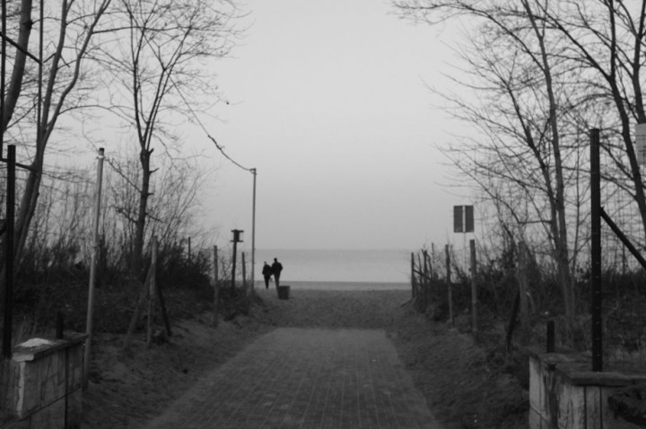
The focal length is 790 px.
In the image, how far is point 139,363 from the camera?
511 inches

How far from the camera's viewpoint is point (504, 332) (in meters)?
14.3

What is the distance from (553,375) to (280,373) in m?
7.19

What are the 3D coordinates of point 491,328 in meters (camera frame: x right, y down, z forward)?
(3.38, 2.28, 15.84)

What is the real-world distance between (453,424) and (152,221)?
48.2 ft

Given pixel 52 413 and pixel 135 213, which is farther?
pixel 135 213

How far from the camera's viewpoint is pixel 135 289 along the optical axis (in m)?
17.7

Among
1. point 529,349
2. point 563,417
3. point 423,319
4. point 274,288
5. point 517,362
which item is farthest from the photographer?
point 274,288

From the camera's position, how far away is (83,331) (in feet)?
44.7

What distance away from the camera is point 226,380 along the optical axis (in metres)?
13.2

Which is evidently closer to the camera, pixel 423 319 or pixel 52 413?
pixel 52 413

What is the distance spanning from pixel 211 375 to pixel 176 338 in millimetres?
2340

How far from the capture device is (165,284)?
22.1m

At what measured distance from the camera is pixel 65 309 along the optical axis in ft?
47.2

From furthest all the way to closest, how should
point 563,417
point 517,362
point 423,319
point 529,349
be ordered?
point 423,319
point 517,362
point 529,349
point 563,417

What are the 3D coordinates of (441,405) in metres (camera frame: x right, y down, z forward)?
(1.67, 2.67, 11.06)

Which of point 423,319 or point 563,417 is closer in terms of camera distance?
point 563,417

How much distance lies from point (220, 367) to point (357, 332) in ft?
27.2

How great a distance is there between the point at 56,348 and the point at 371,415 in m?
4.39

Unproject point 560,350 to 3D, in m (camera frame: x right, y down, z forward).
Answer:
(2.52, 1.44, 8.38)

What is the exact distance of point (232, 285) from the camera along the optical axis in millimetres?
25109

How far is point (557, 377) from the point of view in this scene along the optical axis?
23.7ft

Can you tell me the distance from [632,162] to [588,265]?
8826 mm
